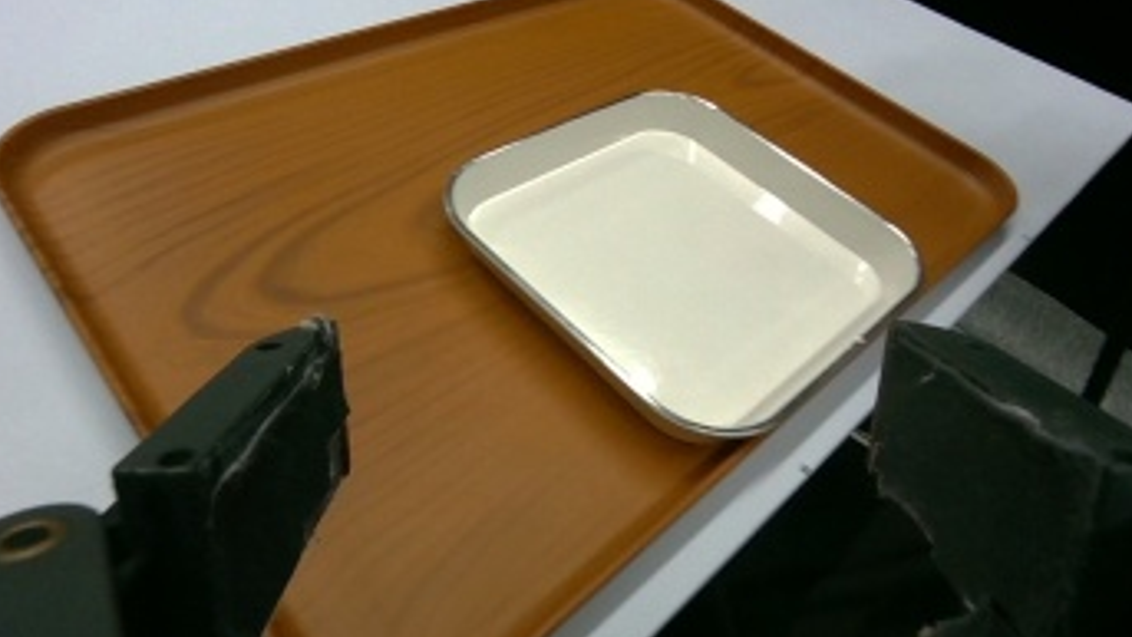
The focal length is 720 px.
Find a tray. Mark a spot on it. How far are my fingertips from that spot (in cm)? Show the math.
Where the fingertips would meet: at (615, 358), depth ≈ 11.4 cm
Tray: at (711, 272), depth ≈ 29.3 cm
Ahead = object depth - fingertip depth = 29.3 - 11.4 = 17.9 cm
Right of the fingertips ≈ 5.4 cm
Down from the fingertips ≈ -2.3 cm
Distance = √(ahead² + right² + down²) = √(17.9² + 5.4² + (-2.3)²) = 18.8 cm
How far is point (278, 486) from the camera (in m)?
0.078
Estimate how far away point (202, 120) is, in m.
0.305
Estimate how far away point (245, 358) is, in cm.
8.7
